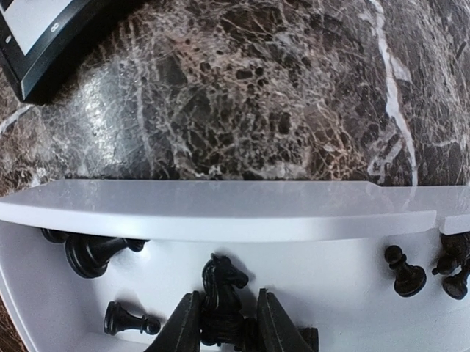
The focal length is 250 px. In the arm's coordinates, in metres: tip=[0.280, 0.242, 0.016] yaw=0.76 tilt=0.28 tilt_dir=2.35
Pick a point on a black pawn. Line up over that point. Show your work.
Black pawn: at (410, 280)
Where the gripper would land: (229, 304)
Gap right in the image: about 0.078 m
Gap up in the image: about 0.009 m
Image right, in the arm's axes = (cos(yaw), sin(yaw)) = (cos(0.76), sin(0.76)) = (0.725, 0.689)
Image up, in the arm's axes = (-sin(yaw), cos(yaw)) = (-0.689, 0.725)
Move = gap right * image right + gap up * image up = 0.078 * (0.725, 0.689) + 0.009 * (-0.689, 0.725) = (0.050, 0.060) m
New position = tip + move = (0.280, 0.242) + (0.050, 0.060) = (0.330, 0.302) m
Length of the move = sqrt(0.050^2 + 0.060^2) = 0.078 m
Lined up before moving (within 0.02 m)? 0.078 >= 0.02, so no
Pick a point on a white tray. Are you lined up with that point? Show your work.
White tray: at (332, 285)
Where the gripper would land: (229, 304)
Gap right in the image: about 0.043 m
Gap up in the image: about 0.007 m
Image right, in the arm's axes = (cos(yaw), sin(yaw)) = (cos(0.76), sin(0.76)) = (0.725, 0.689)
Image up, in the arm's axes = (-sin(yaw), cos(yaw)) = (-0.689, 0.725)
Move = gap right * image right + gap up * image up = 0.043 * (0.725, 0.689) + 0.007 * (-0.689, 0.725) = (0.026, 0.035) m
New position = tip + move = (0.280, 0.242) + (0.026, 0.035) = (0.306, 0.277) m
Length of the move = sqrt(0.026^2 + 0.035^2) = 0.044 m
Lined up (within 0.02 m)? 0.044 >= 0.02, so no
